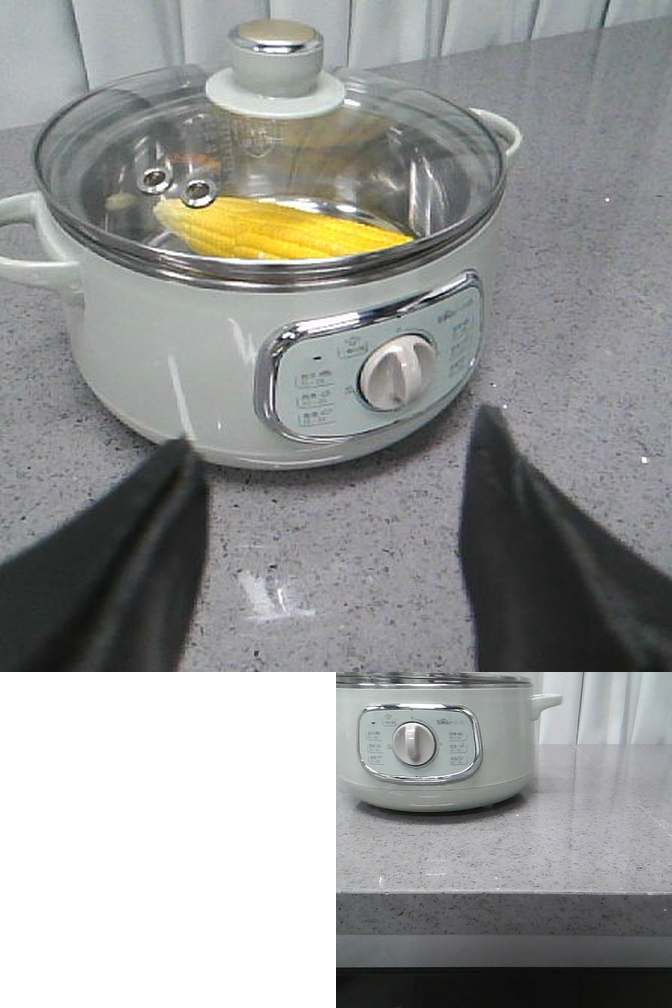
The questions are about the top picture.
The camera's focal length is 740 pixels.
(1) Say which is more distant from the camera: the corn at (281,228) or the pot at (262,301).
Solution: corn
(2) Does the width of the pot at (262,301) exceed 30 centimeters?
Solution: No.
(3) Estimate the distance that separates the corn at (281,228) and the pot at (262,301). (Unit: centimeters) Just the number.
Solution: 11.9
